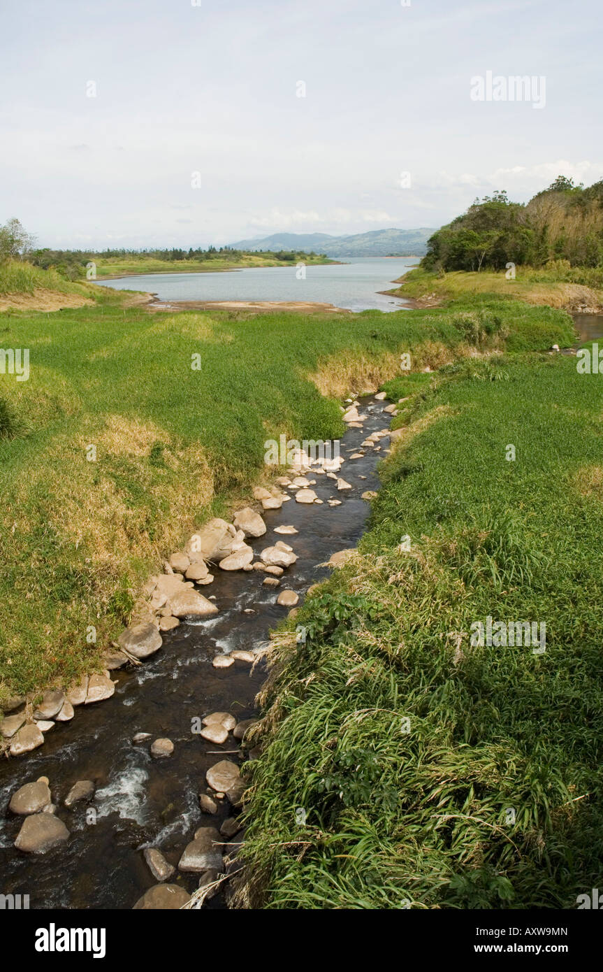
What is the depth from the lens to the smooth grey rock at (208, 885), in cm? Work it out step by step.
Edge pixels: (214, 869), (199, 905)
Physical size parallel to the image plane ~ 41.0 cm
Apparent size = sqrt((214 - 199)**2 + (905 - 869)**2) = 39 px
Focal length ~ 580 px
Depth = focal length * physical size / apparent size = 580 * 41.0 / 39 = 609.7 cm
